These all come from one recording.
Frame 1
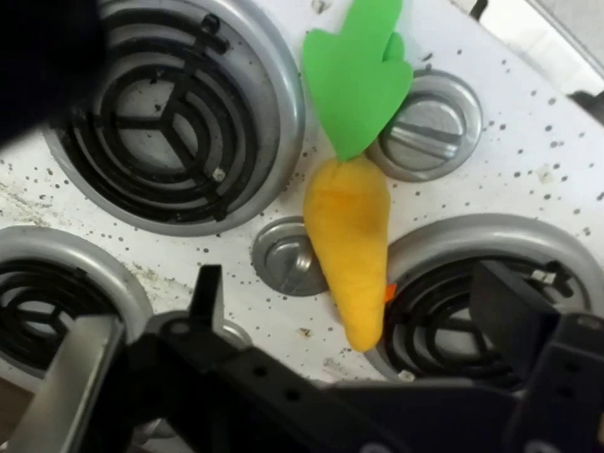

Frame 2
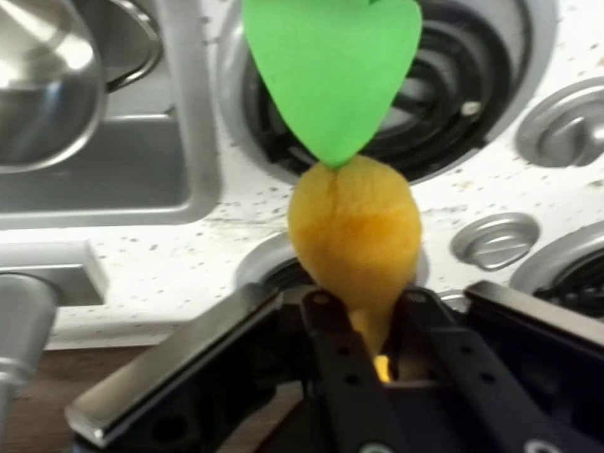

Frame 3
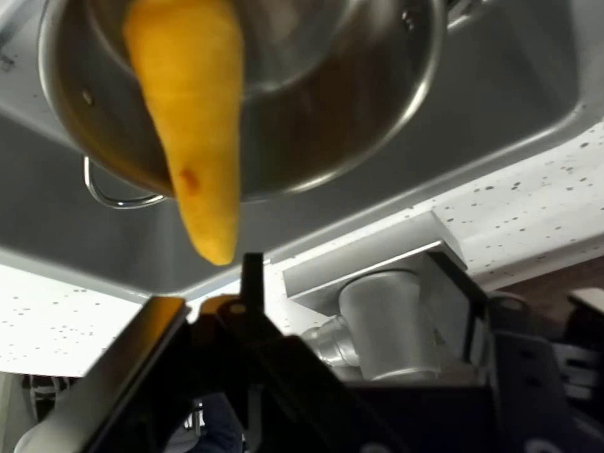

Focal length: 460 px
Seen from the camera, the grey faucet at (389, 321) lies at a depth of 26.2 cm.
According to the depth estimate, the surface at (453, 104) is 18.9 cm from the camera.
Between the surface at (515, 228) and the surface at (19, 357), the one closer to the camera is the surface at (515, 228).
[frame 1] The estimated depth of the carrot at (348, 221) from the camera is 21.4 cm.
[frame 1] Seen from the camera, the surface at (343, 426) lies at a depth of 7.4 cm.
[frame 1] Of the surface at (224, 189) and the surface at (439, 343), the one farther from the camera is the surface at (439, 343).
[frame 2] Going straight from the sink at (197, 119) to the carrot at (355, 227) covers 10.6 cm.
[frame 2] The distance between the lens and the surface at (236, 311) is 12.0 cm.
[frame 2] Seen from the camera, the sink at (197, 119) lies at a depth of 20.4 cm.
